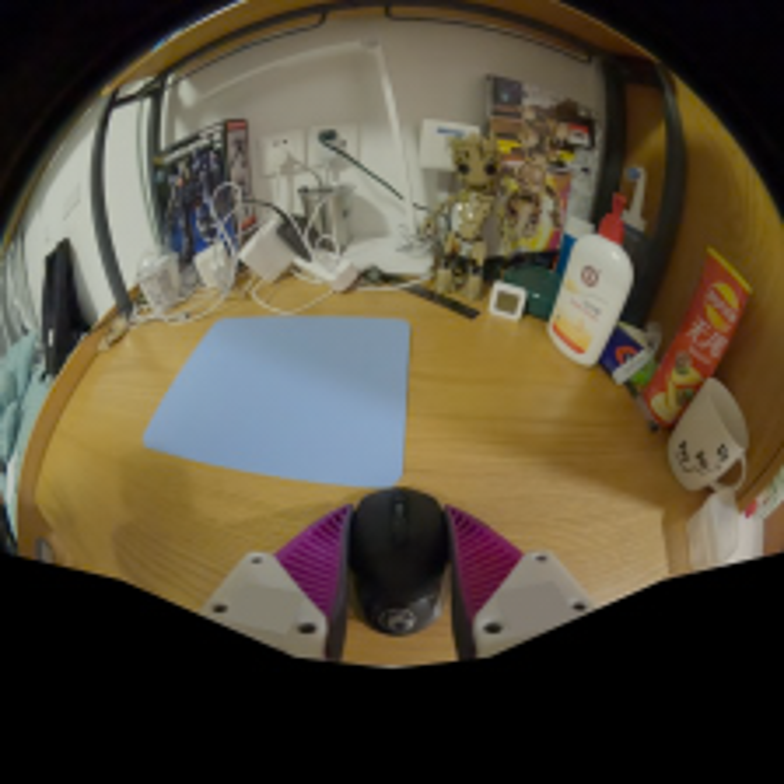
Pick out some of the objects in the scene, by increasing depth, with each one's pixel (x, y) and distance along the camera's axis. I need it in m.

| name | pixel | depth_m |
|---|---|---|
| white pump bottle | [596, 285] | 0.247 |
| blue mouse pad | [316, 400] | 0.272 |
| blue toothpaste box | [628, 341] | 0.300 |
| gold robot figurine | [474, 159] | 0.306 |
| small white digital thermometer | [505, 302] | 0.358 |
| white power adapter | [341, 274] | 0.379 |
| white power adapter | [267, 253] | 0.397 |
| white power adapter | [215, 264] | 0.418 |

